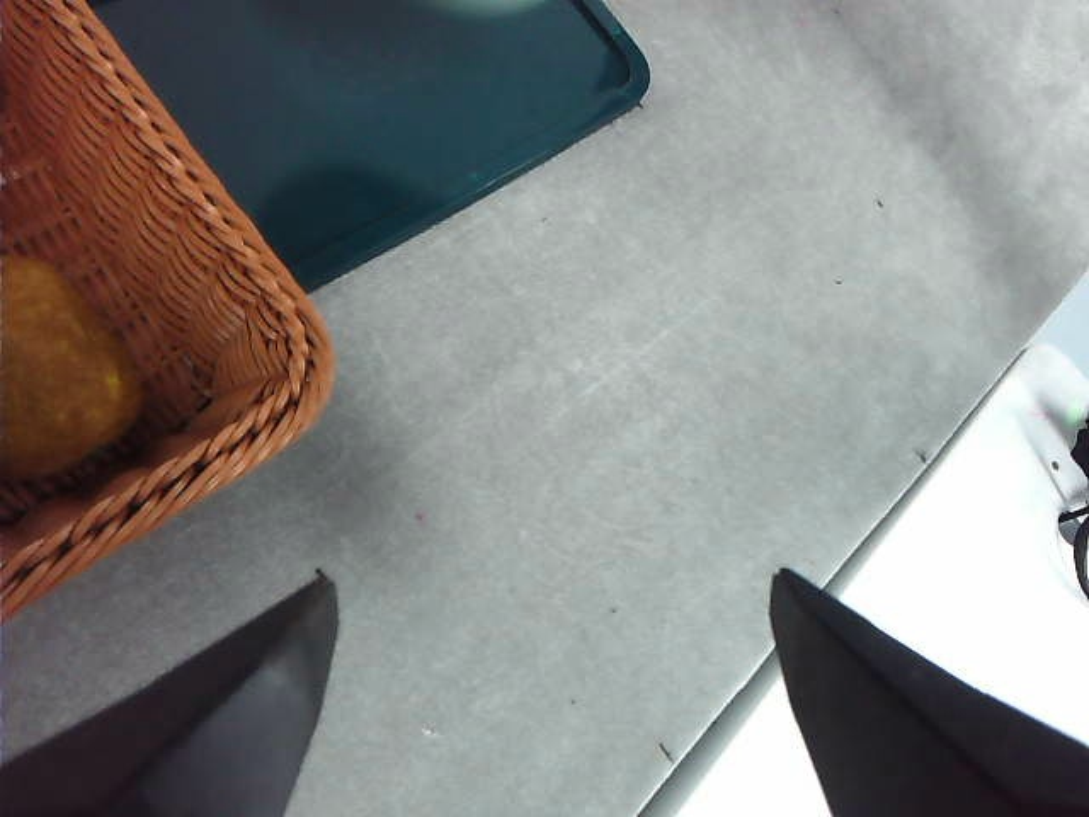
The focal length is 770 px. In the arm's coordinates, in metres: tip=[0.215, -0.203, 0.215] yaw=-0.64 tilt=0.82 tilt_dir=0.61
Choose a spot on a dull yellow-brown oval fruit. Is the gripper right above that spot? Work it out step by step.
Dull yellow-brown oval fruit: at (60, 383)
Going straight down, the gripper lands at: (397, 686)
Offset right in the image ≈ -0.115 m
Offset up in the image ≈ 0.079 m
Image right, in the arm's axes = (cos(yaw), sin(yaw)) = (cos(-0.64), sin(-0.64)) = (0.802, -0.597)
Image up, in the arm's axes = (-sin(yaw), cos(yaw)) = (0.597, 0.802)
Move = offset right × image right + offset up × image up = -0.115 × (0.802, -0.597) + 0.079 × (0.597, 0.802) = (-0.045, 0.132) m
New position = tip + move = (0.215, -0.203) + (-0.045, 0.132) = (0.170, -0.071) m
Length of the move = √((-0.045)² + 0.132²) = 0.139 m
Lined up (within 0.02 m)? 0.139 ≥ 0.02, so no
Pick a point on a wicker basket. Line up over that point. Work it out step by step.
Wicker basket: at (206, 274)
Going straight down, the gripper lands at: (397, 686)
Offset right in the image ≈ -0.083 m
Offset up in the image ≈ 0.129 m
Image right, in the arm's axes = (cos(yaw), sin(yaw)) = (cos(-0.64), sin(-0.64)) = (0.802, -0.597)
Image up, in the arm's axes = (-sin(yaw), cos(yaw)) = (0.597, 0.802)
Move = offset right × image right + offset up × image up = -0.083 × (0.802, -0.597) + 0.129 × (0.597, 0.802) = (0.010, 0.153) m
New position = tip + move = (0.215, -0.203) + (0.010, 0.153) = (0.225, -0.050) m
Length of the move = √(0.010² + 0.153²) = 0.153 m
Lined up before moving (within 0.02 m)? 0.153 ≥ 0.02, so no
